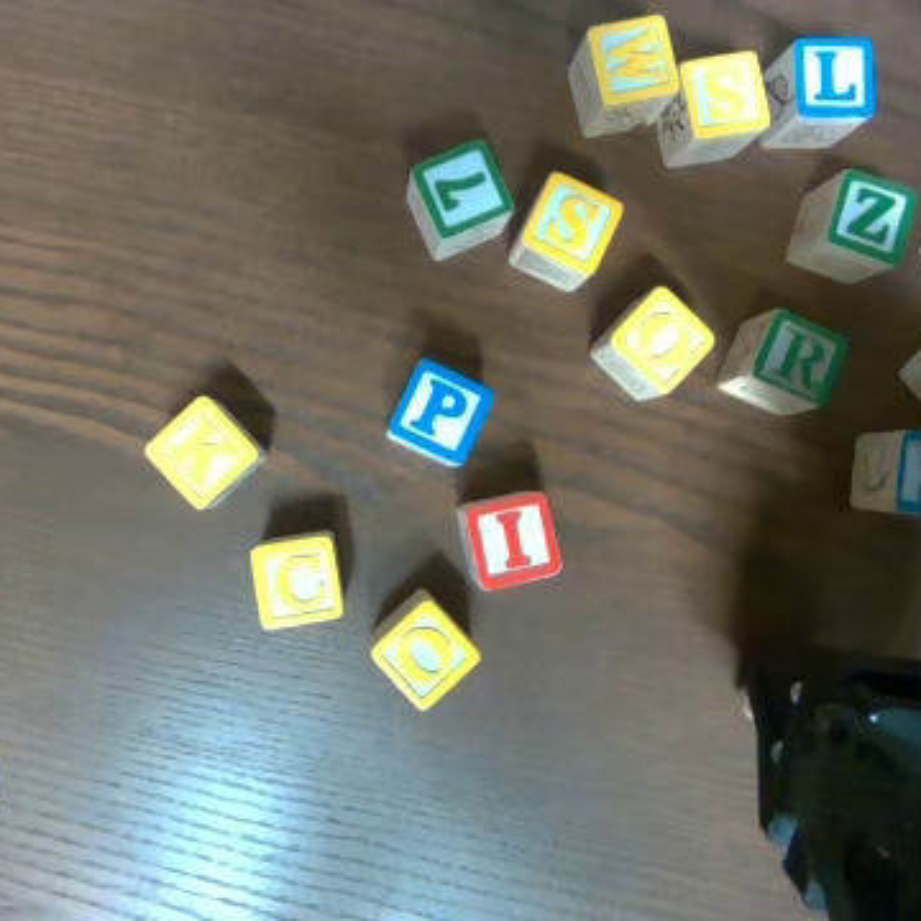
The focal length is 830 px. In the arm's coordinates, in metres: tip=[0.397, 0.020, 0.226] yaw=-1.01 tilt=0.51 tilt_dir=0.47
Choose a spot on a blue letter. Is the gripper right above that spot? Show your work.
Blue letter: pixel (446, 400)
Spot straight below the gripper: (352, 578)
Gap right in the picture ~ 0.032 m
Gap up in the picture ~ 0.066 m
Picture right, in the arm's axes = (cos(yaw), sin(yaw)) = (cos(-1.01), sin(-1.01)) = (0.532, -0.847)
Picture up, in the arm's axes = (-sin(yaw), cos(yaw)) = (0.847, 0.532)
Move = gap right * picture right + gap up * picture up = 0.032 * (0.532, -0.847) + 0.066 * (0.847, 0.532) = (0.073, 0.008) m
Target = tip + move = (0.397, 0.020) + (0.073, 0.008) = (0.470, 0.028) m
Length of the move = sqrt(0.073**2 + 0.008**2) = 0.073 m
Lined up (within 0.02 m)? 0.073 >= 0.02, so no
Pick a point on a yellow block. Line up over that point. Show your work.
Yellow block: pixel (292, 564)
Spot straight below the gripper: (352, 578)
Gap right in the picture ~ -0.023 m
Gap up in the picture ~ 0.007 m
Picture right, in the arm's axes = (cos(yaw), sin(yaw)) = (cos(-1.01), sin(-1.01)) = (0.532, -0.847)
Picture up, in the arm's axes = (-sin(yaw), cos(yaw)) = (0.847, 0.532)
Move = gap right * picture right + gap up * picture up = -0.023 * (0.532, -0.847) + 0.007 * (0.847, 0.532) = (-0.006, 0.023) m
Target = tip + move = (0.397, 0.020) + (-0.006, 0.023) = (0.391, 0.043) m
Length of the move = sqrt((-0.006)**2 + 0.023**2) = 0.024 m
Lined up before the move (within 0.02 m)? 0.024 >= 0.02, so no
